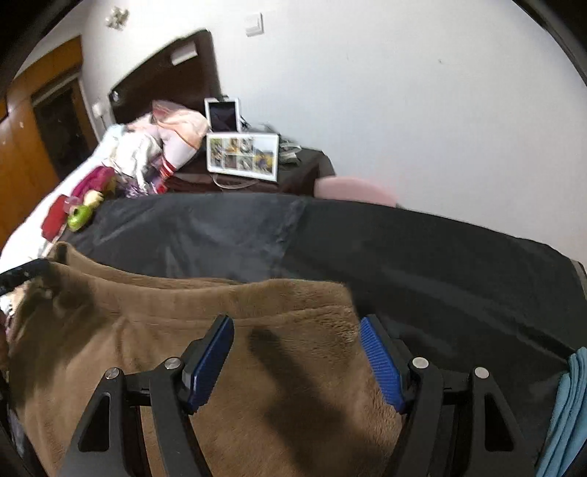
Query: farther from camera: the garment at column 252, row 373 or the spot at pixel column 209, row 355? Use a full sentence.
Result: Of the garment at column 252, row 373 and the spot at pixel column 209, row 355, the camera is farther from the garment at column 252, row 373.
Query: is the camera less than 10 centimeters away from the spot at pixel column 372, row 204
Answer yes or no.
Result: No
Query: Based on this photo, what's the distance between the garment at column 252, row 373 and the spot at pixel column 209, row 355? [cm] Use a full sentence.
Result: The 3D distance between the garment at column 252, row 373 and the spot at pixel column 209, row 355 comes to 5.9 centimeters.
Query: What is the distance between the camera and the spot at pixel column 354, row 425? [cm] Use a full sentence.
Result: In this image, the depth of the spot at pixel column 354, row 425 is roughly 10.5 centimeters.
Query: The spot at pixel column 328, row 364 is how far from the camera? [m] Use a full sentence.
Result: The z-distance from the camera to the spot at pixel column 328, row 364 is 0.131 meters.
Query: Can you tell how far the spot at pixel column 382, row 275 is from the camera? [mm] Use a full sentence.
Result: Relative to the camera, the spot at pixel column 382, row 275 sits at a depth of 213 millimeters.
